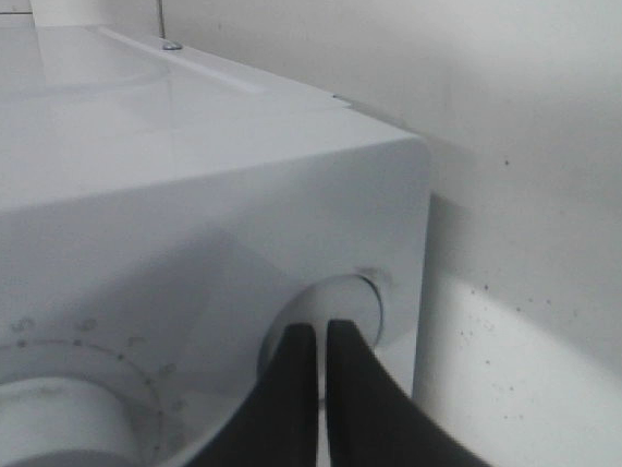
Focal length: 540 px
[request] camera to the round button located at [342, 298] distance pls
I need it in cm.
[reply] About 11.8 cm.
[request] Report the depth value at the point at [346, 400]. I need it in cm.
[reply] 8.5 cm or so.
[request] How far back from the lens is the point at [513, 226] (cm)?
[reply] That's 12.4 cm.
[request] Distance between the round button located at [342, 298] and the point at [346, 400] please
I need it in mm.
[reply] Just about 35 mm.
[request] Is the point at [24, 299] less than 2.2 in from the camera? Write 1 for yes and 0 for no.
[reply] 0
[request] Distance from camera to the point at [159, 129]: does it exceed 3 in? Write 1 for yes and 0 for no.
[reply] 1
